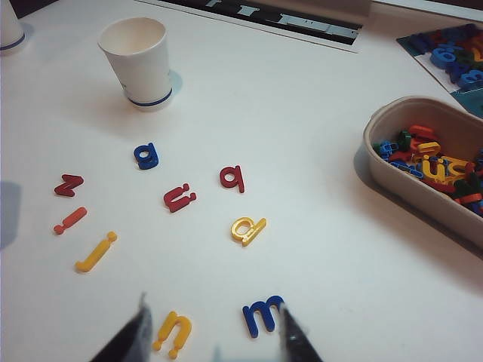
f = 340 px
> By how much, and which way, is the white container at (133, 43) off to the side of the gripper? I need it in m. Round it. Tell me briefly.
Should be 0.13m left.
> Moving forward 0.7m along where it's aimed, does the hand stay short of the white container at (133, 43)? Reply YES or NO.
NO
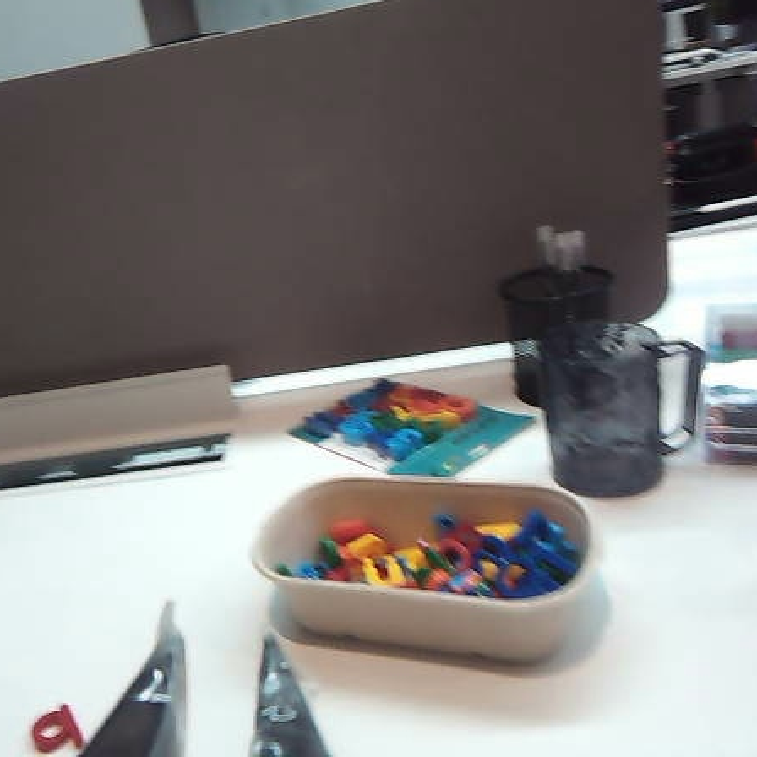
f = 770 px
> By how much, and which way, is the box at (426, 620) off to the side of the gripper? I need it in m. Round it. Tell me briefly.
Should be 0.07m right.
> Moving forward 0.09m along where it's aimed, does the hand stay short of the box at (426, 620)? Reply YES or NO.
YES
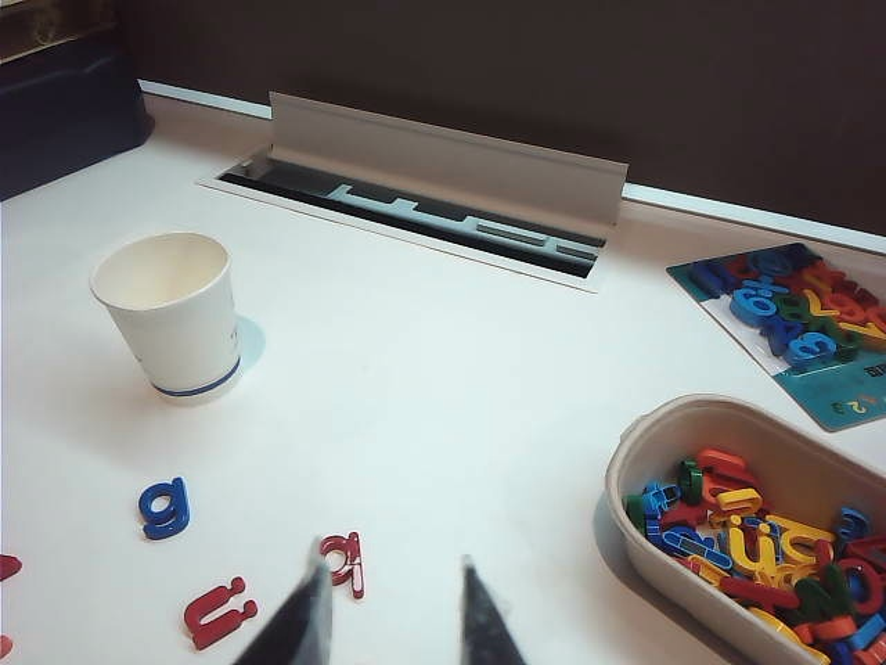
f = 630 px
> By how much, and which way, is the box at (807, 481) off to the side of the gripper? I need it in m. Round it. Tell me briefly.
Should be 0.18m right.
> Moving forward 0.069m along where it's aimed, does the hand stay short of the box at (807, 481)? Reply YES or NO.
YES
